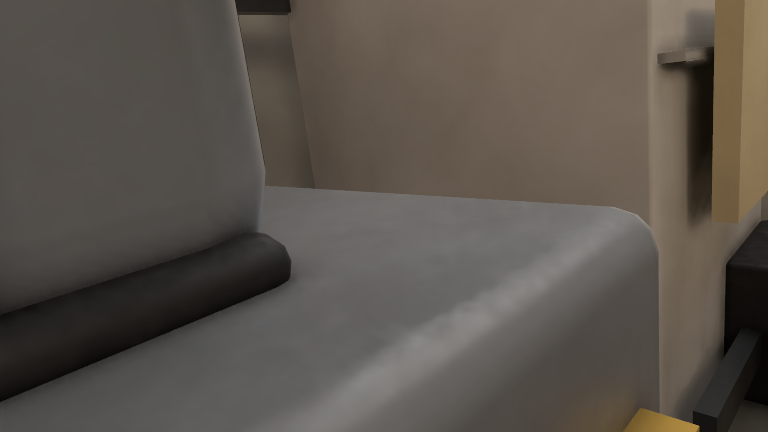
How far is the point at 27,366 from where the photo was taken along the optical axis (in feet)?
1.192

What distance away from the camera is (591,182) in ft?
3.852

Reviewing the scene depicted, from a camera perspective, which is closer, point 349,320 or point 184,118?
point 349,320

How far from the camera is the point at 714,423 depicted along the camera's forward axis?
122.0 cm

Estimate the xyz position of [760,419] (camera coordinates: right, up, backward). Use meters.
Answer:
(1.101, -0.595, -1.552)

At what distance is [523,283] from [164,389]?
0.961ft

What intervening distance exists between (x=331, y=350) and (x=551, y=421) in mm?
211

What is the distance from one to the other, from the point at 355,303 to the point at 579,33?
91.5 cm

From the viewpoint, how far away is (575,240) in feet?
1.798

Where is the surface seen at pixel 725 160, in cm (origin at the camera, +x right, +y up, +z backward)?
(71.8, 11.7, -111.6)

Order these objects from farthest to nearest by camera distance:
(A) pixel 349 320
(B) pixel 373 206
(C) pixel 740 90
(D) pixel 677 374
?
(D) pixel 677 374 → (C) pixel 740 90 → (B) pixel 373 206 → (A) pixel 349 320

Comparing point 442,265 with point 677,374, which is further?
point 677,374

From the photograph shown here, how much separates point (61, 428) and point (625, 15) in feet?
3.651

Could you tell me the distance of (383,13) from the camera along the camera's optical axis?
1.462 metres

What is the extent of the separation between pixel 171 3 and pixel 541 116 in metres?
0.948

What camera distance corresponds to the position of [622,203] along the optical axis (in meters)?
1.138

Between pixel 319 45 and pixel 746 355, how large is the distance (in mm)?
1517

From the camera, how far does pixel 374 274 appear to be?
20.04 inches

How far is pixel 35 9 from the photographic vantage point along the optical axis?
368 millimetres

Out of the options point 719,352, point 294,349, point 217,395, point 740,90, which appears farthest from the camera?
point 719,352

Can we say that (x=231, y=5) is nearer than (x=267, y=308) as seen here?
No

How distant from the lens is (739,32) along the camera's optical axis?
104.4 centimetres

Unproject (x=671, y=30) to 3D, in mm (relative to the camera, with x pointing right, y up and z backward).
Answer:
(593, 383, -1095)
